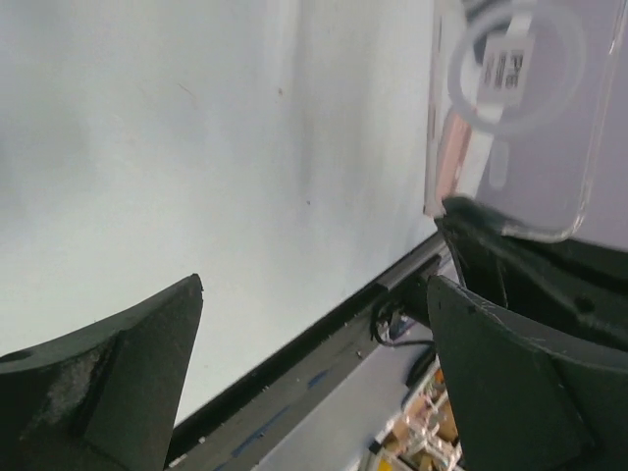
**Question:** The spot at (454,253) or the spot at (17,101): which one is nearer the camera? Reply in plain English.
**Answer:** The spot at (17,101) is in front.

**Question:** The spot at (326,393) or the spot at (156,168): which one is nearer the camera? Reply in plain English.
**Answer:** The spot at (156,168) is in front.

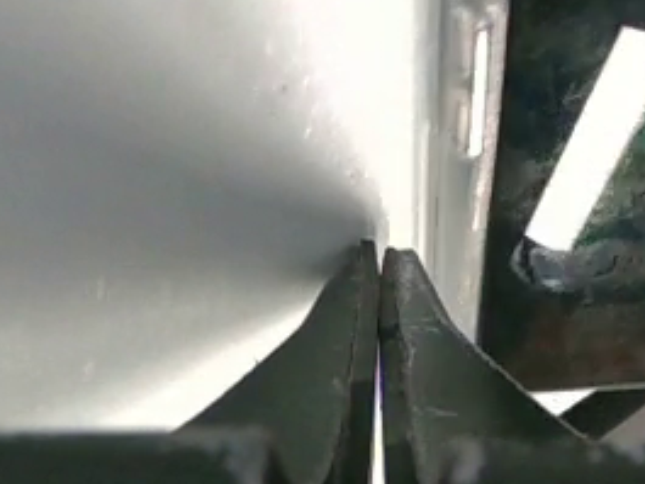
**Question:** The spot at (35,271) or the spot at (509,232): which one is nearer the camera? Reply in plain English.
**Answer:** The spot at (35,271) is in front.

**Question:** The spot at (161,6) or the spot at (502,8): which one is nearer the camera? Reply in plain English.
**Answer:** The spot at (161,6) is in front.

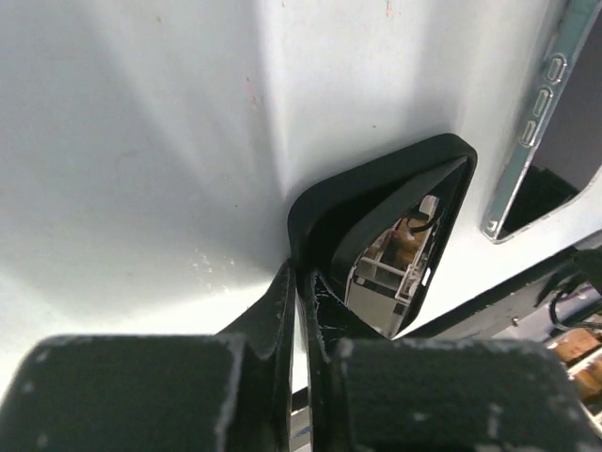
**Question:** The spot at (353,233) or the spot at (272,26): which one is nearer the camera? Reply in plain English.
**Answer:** The spot at (272,26) is in front.

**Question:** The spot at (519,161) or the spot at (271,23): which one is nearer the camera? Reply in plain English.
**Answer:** The spot at (271,23) is in front.

